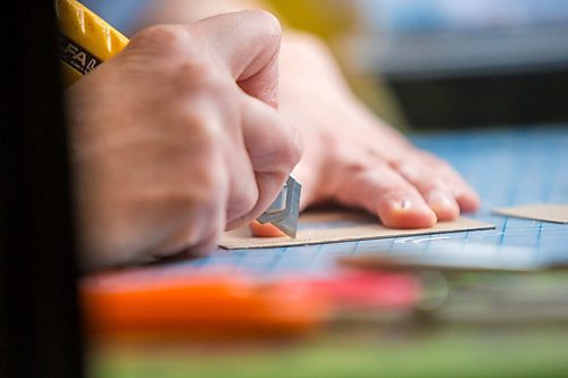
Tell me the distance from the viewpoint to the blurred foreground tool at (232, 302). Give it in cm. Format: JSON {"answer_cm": 51.1}
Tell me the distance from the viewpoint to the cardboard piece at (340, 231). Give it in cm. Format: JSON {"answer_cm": 63.2}
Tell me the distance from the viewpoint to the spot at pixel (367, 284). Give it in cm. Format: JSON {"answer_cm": 51.7}
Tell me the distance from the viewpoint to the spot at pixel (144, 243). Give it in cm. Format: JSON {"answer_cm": 55.1}
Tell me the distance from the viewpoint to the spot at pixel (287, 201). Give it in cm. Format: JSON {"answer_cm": 62.7}
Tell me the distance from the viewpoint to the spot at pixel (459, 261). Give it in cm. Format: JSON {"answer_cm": 53.2}
